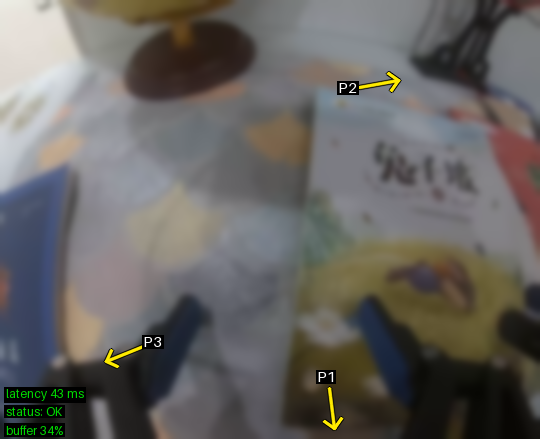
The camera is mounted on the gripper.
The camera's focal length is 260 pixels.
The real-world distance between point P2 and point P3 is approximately 0.32 m.
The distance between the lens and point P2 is 0.23 m.
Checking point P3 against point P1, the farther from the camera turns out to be point P1.
